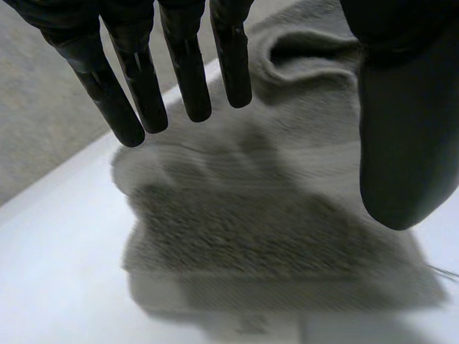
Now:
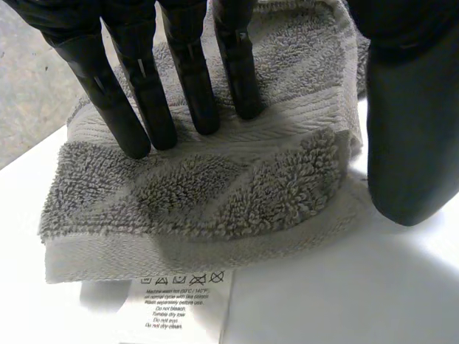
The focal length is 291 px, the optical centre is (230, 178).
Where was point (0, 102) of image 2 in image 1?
[33, 124]
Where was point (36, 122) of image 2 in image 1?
[64, 142]
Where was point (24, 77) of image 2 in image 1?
[56, 101]
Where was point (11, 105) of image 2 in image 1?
[43, 126]
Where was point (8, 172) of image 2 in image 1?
[39, 188]
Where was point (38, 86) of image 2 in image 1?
[67, 109]
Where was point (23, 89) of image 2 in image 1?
[54, 112]
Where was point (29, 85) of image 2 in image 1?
[59, 108]
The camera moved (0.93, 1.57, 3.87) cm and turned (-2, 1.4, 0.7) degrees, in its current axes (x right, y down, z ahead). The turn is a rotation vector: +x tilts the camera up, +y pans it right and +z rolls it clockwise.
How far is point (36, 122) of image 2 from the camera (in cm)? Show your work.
In image 1: (64, 142)
Lens distortion: small
With the camera's turn undone = (64, 142) rotated by (2, -1.4, -0.7) degrees = (53, 133)
Shift in x = 53 − 36 = 17 px
Pixels from centre = 53 − 230 = -177 px
Depth = (focal length × move right − pixels from centre × move ahead) / shift = (291 × 0.93 − (-177) × 3.87) / 17 = (270.63 − (-684.99)) / 17 = 955.62 / 17 = 56.2 cm
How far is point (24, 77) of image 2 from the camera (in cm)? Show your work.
In image 1: (56, 101)
Lens distortion: small
With the camera's turn undone = (56, 101) rotated by (2, -1.4, -0.7) degrees = (43, 91)
Shift in x = 43 − 24 = 19 px
Pixels from centre = 43 − 230 = -187 px
Depth = (focal length × move right − pixels from centre × move ahead) / shift = (291 × 0.93 − (-187) × 3.87) / 19 = (270.63 − (-723.69)) / 19 = 994.32 / 19 = 52.3 cm
